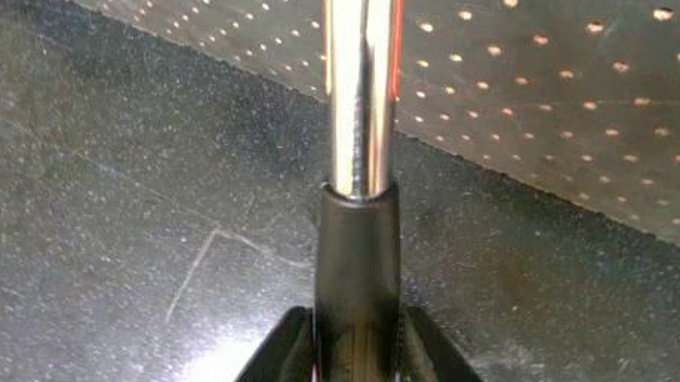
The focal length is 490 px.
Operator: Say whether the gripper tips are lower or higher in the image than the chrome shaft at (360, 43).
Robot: lower
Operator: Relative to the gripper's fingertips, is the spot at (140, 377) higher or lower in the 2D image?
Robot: lower
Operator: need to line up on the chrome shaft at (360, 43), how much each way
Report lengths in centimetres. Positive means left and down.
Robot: (-0.1, -5.7)
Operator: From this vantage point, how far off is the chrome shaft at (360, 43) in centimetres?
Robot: 6.6
